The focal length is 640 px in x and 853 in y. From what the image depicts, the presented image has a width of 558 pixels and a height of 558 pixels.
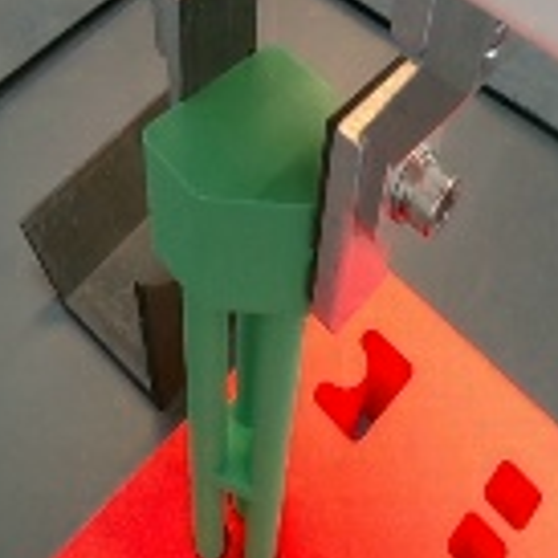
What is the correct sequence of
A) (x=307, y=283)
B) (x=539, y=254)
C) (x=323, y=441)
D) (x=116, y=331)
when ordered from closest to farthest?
1. (x=307, y=283)
2. (x=323, y=441)
3. (x=116, y=331)
4. (x=539, y=254)

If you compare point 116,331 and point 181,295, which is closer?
point 181,295

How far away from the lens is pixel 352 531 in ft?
0.808

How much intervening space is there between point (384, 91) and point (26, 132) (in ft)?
1.194

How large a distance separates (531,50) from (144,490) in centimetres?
34.5

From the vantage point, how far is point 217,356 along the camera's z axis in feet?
0.534

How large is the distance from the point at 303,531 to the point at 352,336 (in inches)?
2.99

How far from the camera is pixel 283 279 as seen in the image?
5.67 inches

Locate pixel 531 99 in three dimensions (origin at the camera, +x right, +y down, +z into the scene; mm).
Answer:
(167, -89, 445)

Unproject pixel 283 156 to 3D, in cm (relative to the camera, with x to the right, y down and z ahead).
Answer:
(0.1, -2.0, 14.3)

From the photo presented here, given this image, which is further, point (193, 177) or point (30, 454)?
point (30, 454)

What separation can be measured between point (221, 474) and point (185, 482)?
0.063m

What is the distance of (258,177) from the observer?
0.457ft

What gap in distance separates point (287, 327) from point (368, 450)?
0.123 meters

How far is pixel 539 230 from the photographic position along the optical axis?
40.0cm

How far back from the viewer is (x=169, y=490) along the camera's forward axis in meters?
0.251

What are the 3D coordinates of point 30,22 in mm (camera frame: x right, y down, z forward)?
(-178, -137, 454)

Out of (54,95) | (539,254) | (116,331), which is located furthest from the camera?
(54,95)

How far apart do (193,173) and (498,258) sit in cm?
29.1

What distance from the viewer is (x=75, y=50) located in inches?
18.61

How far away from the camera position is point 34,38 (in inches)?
17.90

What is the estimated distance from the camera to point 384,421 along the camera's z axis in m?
0.272

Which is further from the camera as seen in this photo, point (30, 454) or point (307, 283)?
point (30, 454)
